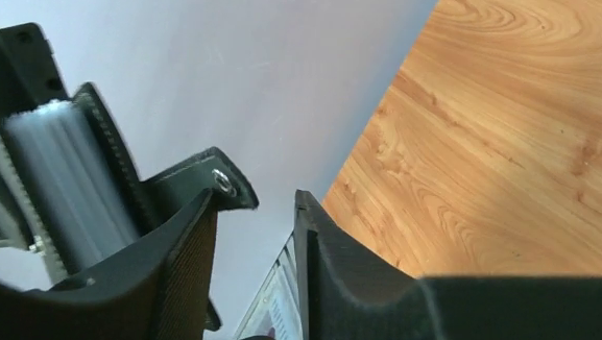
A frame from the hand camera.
Operator: What is the distance between the camera and the spot at (x=562, y=4) in centimetres? Reply in plain English.
Robot: It's 42.4 centimeters away.
Operator: What is the distance between the camera and the spot at (x=46, y=173) in centimetres? Reply in plain English.
Robot: It's 14.5 centimeters away.
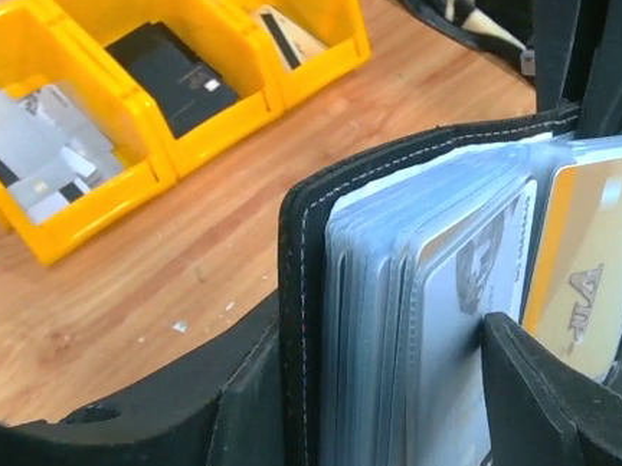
Operator: What is the distance between the camera and the spot at (x=9, y=95) in centimetres? Reply in plain English.
Robot: It's 55.4 centimeters away.
Operator: What is the distance between the camera and the spot at (x=376, y=399) in centimetres? Reply in plain English.
Robot: It's 11.4 centimeters away.
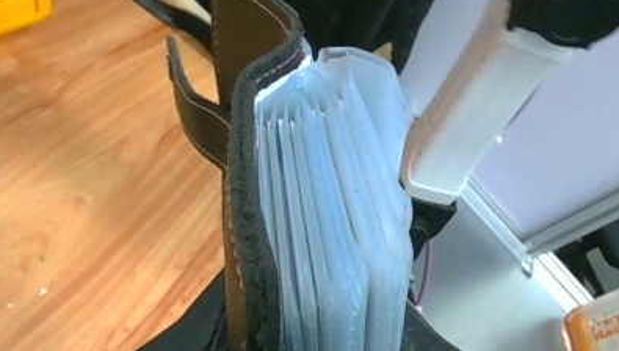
Operator: What is the distance between the camera and the spot at (x=345, y=298) in centimetres? Reply in plain English.
Robot: It's 8.3 centimeters away.
Operator: What is the distance between the camera and the spot at (x=2, y=259) in centimetres? Reply in plain English.
Robot: It's 48.0 centimeters away.
